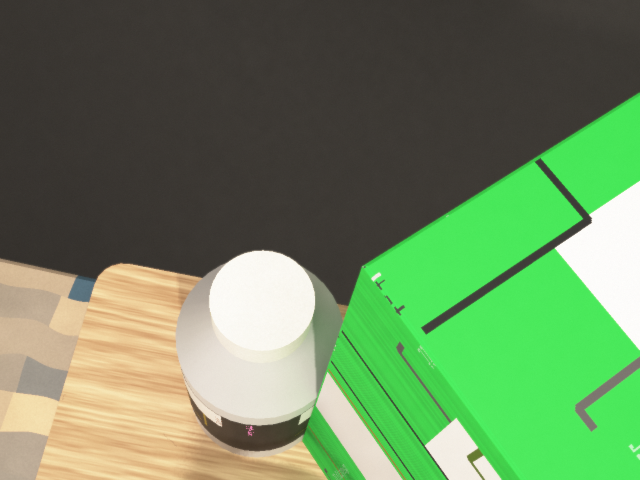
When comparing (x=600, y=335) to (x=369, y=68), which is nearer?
(x=600, y=335)

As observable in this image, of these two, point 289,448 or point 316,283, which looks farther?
point 289,448

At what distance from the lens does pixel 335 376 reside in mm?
224

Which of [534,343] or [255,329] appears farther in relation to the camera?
[255,329]

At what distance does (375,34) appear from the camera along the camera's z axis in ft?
4.050

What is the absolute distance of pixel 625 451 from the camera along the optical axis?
0.484 feet

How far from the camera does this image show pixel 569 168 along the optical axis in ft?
0.556

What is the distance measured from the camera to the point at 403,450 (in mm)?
203

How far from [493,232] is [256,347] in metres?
0.092

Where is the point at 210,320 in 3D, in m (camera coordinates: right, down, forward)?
(-0.033, 0.024, 0.251)

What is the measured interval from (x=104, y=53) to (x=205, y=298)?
3.292 ft

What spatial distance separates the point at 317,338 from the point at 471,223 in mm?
103

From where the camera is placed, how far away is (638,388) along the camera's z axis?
0.500ft

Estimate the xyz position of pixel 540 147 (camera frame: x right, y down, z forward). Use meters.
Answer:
(0.310, -0.130, 1.180)

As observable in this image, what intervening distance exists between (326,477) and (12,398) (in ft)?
0.418

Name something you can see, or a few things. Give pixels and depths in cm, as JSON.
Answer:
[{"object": "bottle", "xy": [256, 351], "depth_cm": 23.3}]

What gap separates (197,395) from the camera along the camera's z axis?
0.874ft

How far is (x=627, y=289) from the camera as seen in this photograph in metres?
0.160
